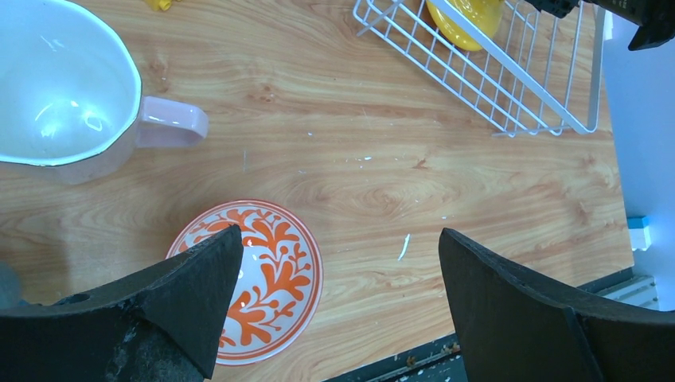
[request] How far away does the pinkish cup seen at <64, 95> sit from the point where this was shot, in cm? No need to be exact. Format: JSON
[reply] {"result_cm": 24}
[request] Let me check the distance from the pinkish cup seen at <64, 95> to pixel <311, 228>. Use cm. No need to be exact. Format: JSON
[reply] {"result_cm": 21}
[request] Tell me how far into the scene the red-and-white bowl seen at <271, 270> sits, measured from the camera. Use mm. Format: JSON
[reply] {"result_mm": 290}
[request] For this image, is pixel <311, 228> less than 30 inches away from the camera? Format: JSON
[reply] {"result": true}
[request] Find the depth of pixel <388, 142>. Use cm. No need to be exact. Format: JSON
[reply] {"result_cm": 39}
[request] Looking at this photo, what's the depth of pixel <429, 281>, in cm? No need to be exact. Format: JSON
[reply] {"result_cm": 40}
